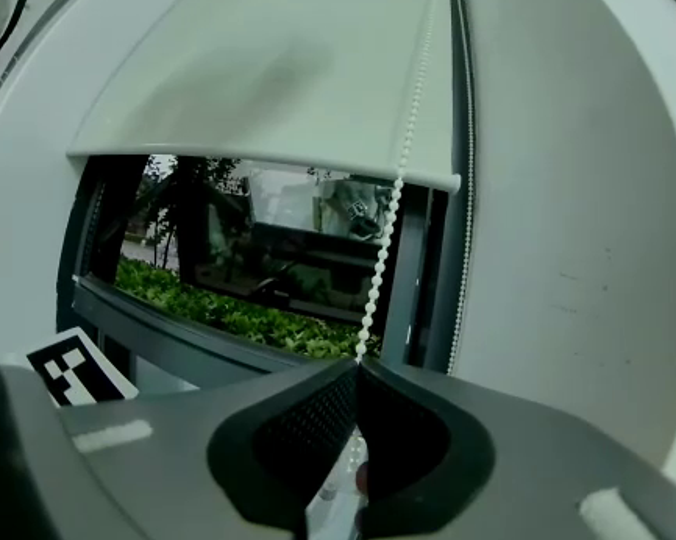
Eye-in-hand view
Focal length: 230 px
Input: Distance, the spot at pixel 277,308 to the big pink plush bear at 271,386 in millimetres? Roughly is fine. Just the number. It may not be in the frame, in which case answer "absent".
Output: absent
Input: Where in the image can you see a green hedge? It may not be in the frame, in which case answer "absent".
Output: 216,306
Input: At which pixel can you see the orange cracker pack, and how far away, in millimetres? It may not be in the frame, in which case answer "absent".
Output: absent
